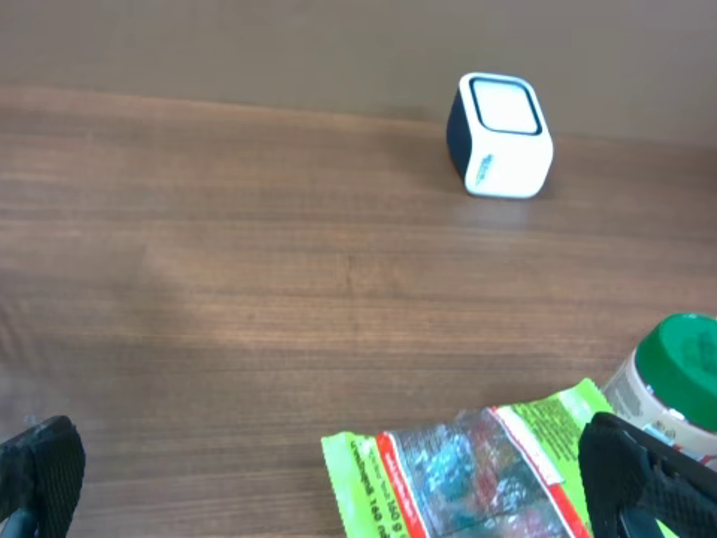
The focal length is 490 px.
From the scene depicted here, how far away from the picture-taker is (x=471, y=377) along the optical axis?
340 mm

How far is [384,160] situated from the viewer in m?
0.552

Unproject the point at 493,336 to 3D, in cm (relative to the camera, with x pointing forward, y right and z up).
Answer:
(37.2, 10.2, -5.1)

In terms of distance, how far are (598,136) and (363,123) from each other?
0.343 metres

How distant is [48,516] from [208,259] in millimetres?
315

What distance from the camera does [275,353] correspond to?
0.325m

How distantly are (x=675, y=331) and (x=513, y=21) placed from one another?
44.8 centimetres

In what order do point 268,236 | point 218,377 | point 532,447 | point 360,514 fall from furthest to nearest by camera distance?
point 268,236 > point 218,377 > point 532,447 > point 360,514

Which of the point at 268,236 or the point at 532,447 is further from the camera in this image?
the point at 268,236

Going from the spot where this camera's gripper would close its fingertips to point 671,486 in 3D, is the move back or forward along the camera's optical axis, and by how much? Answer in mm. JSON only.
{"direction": "back", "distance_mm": 23}

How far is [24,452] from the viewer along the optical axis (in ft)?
0.245

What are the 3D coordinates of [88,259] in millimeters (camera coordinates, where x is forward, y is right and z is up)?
(362, -208, 8)

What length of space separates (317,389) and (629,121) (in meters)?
0.623

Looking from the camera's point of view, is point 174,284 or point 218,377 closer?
point 218,377

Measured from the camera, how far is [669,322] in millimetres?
282

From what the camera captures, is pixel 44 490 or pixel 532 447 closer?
pixel 44 490

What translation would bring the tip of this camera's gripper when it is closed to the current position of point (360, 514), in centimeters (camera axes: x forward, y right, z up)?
(14.6, 0.7, -8.9)

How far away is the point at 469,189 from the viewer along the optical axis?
0.518 m

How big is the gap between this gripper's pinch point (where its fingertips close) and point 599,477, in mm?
49

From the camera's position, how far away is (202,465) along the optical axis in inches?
10.26

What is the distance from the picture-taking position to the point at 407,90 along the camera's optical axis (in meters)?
0.623

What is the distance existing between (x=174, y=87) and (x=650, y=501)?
0.633 m

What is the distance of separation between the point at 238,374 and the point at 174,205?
0.644 ft

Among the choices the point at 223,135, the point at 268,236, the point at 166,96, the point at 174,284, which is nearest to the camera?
the point at 174,284

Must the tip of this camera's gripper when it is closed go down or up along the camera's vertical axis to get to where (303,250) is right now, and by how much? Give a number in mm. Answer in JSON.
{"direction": "up", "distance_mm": 50}

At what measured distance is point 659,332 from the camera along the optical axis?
0.276 meters

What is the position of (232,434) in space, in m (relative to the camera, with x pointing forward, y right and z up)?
(0.278, -0.073, -0.096)
